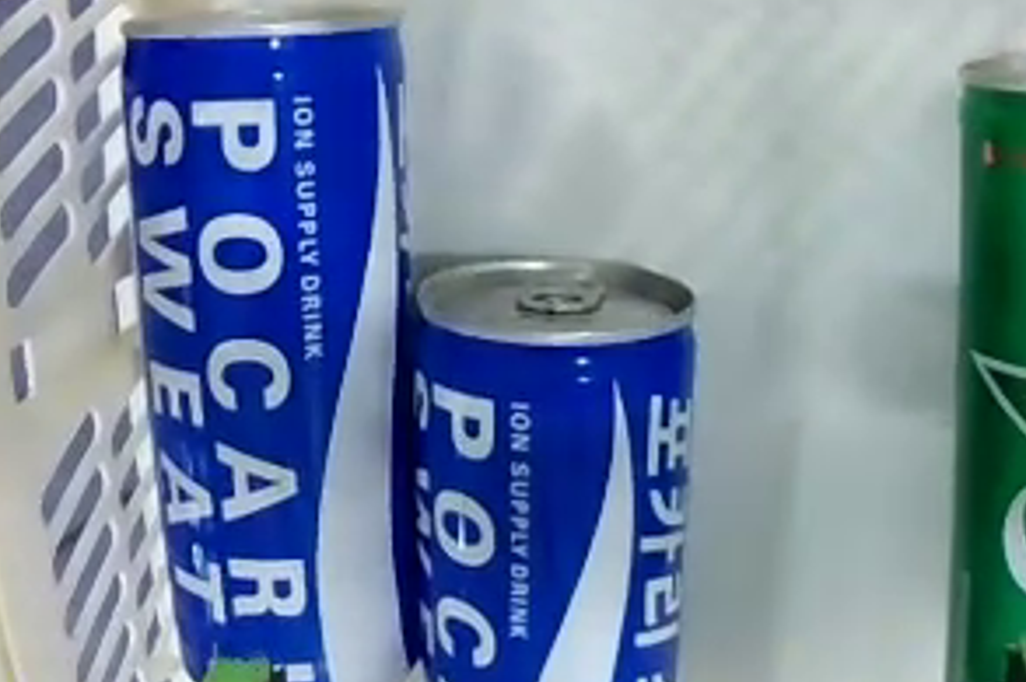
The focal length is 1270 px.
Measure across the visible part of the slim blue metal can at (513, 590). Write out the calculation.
Real size ~ 4.6 cm
Endpoints: (424, 587), (680, 598)
Size in the image = sqrt((680 - 424)**2 + (598 - 587)**2) = 256 px
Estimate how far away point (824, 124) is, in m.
0.244
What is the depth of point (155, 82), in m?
0.200
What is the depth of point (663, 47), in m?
0.241
